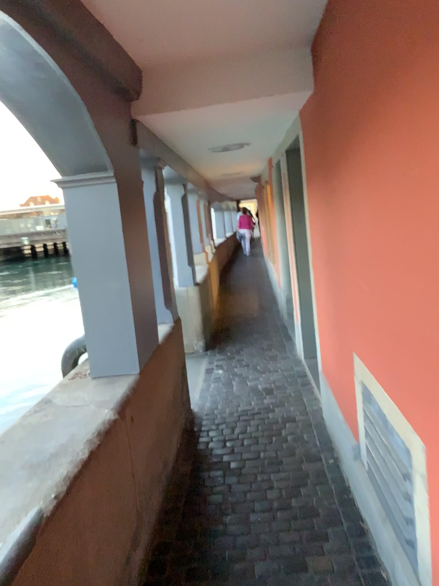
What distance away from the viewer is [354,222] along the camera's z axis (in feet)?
6.02

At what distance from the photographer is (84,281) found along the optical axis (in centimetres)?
234

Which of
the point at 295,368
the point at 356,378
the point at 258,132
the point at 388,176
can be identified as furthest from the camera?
the point at 295,368

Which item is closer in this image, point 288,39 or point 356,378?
point 356,378

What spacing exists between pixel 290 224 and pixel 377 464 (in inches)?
115

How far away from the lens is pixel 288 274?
4699mm

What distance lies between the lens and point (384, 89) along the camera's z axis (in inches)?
51.6

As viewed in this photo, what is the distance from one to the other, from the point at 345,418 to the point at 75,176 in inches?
71.1

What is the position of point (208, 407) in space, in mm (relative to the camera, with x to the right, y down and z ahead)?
(-80, 931, 3779)

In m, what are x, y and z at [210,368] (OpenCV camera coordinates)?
(-0.08, 0.79, 4.73)

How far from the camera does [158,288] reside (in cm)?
339

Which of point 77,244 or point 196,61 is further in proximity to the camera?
point 196,61

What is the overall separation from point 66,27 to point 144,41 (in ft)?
1.85

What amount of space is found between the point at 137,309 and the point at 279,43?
148 cm

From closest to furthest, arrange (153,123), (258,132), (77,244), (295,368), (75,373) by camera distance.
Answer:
(77,244), (75,373), (153,123), (258,132), (295,368)

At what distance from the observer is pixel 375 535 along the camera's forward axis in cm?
193

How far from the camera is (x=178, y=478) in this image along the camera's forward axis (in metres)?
2.76

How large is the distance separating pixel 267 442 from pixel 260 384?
40.1 inches

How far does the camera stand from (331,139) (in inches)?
80.9

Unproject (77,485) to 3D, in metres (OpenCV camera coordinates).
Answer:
(-0.44, 0.62, 1.52)

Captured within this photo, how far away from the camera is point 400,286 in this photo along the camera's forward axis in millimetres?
1368

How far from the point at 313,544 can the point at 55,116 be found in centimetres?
205

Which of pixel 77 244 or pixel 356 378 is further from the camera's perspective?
pixel 77 244
